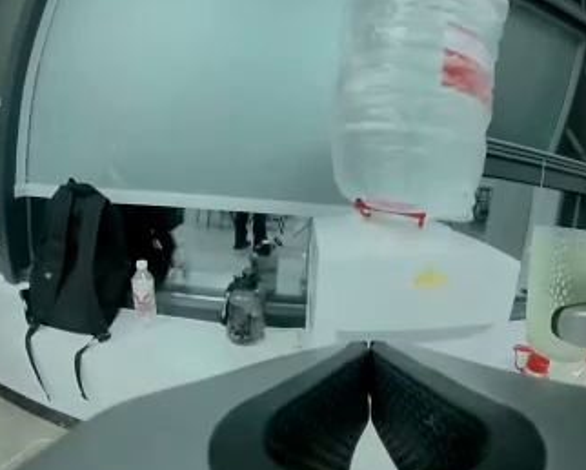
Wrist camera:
Q: Based on this photo, what's the distance between the surface at (530, 217) and the surface at (204, 228)? (Unit: centimetres) Reply in plain English.
A: The Euclidean distance from the surface at (530, 217) to the surface at (204, 228) measures 168.2 cm.
Q: Based on this photo, what's the distance between the surface at (575, 181) and the surface at (190, 30)? (Unit: centimetres) Reply in plain English.
A: The Euclidean distance from the surface at (575, 181) to the surface at (190, 30) measures 167.9 cm.
Q: Based on this photo, what's the distance between the surface at (272, 255) and the surface at (337, 210)? (Unit: centimetres) Reply in plain English.
A: The Euclidean distance from the surface at (272, 255) to the surface at (337, 210) measures 34.6 cm.
Q: The surface at (337, 210): less than 150 cm from camera? (Y/N)
A: Y
